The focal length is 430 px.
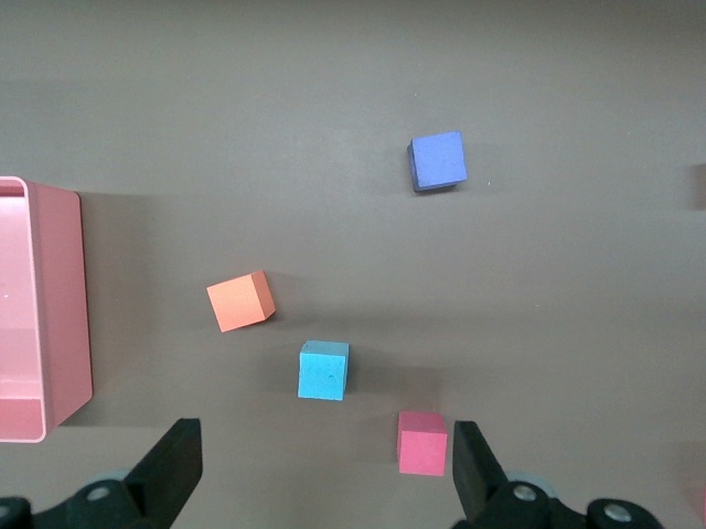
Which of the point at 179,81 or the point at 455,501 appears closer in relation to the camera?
the point at 179,81

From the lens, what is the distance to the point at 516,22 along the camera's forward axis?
0.542m

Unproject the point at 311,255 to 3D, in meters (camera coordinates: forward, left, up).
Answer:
(0.587, 0.061, 0.019)

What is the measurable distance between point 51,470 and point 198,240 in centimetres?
42.1

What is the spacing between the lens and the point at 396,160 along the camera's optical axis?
56.8cm

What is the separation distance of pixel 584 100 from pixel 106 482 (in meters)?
0.632

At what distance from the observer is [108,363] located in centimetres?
61.6

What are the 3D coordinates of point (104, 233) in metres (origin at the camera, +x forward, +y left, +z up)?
(0.594, 0.353, 0.051)

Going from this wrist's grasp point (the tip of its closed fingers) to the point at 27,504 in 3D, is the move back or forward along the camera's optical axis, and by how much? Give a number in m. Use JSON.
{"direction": "back", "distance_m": 0.064}

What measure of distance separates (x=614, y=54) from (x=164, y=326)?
2.313 ft

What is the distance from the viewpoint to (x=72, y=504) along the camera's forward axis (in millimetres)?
98

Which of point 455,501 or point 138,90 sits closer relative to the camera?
point 138,90

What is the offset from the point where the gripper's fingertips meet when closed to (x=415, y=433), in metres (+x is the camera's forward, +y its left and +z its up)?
(0.380, -0.086, -0.148)

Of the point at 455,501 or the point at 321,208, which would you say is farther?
the point at 455,501

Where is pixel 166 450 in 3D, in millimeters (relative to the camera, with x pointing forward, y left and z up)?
(125, 56, -53)

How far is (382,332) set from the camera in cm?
59.7

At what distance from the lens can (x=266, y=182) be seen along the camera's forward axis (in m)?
0.578

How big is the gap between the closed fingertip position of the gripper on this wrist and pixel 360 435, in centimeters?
48.6

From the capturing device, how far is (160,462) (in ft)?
0.390

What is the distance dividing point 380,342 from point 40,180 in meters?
0.523

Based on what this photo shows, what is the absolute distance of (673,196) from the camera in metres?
0.560

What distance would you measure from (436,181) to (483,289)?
0.558 feet

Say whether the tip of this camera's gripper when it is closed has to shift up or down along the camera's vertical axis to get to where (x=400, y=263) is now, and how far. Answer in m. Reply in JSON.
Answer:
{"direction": "up", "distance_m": 0.070}

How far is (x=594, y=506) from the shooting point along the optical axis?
3.88 inches

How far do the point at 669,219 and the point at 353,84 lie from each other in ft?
1.495
